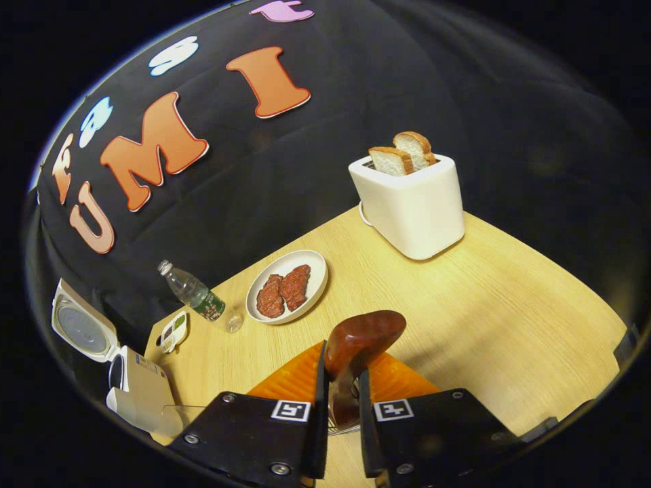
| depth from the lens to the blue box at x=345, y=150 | No blue box in this image. |
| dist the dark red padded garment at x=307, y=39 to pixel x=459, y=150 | No dark red padded garment in this image. |
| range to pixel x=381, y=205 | 0.328 metres. |
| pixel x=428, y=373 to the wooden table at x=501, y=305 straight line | 0.139 metres. |
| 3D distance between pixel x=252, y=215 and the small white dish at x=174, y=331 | 0.501 metres. |
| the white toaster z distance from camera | 0.268 metres. |
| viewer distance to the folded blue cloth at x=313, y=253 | Not in the image. |
